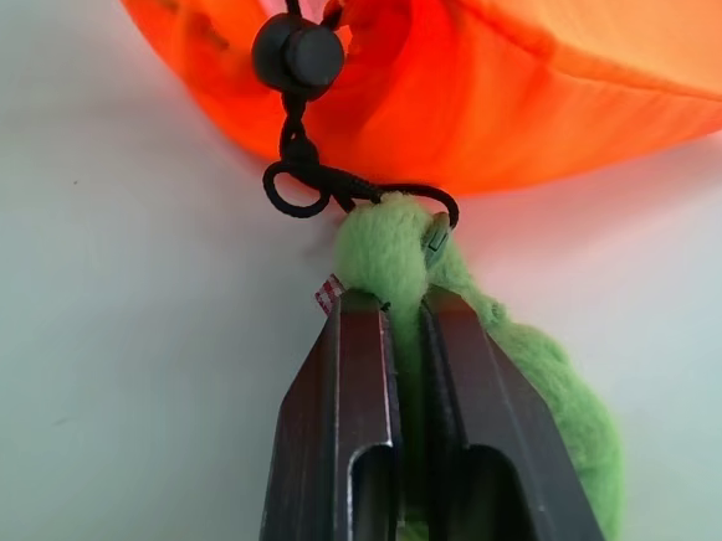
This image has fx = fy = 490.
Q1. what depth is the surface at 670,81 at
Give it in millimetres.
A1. 105 millimetres.

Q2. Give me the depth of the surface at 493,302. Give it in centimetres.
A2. 9.6 centimetres.

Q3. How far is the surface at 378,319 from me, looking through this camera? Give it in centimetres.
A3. 7.6 centimetres.

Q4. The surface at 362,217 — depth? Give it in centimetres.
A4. 9.4 centimetres.

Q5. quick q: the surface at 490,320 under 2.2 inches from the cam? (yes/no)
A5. No.

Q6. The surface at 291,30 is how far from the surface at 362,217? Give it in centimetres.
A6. 3.5 centimetres.

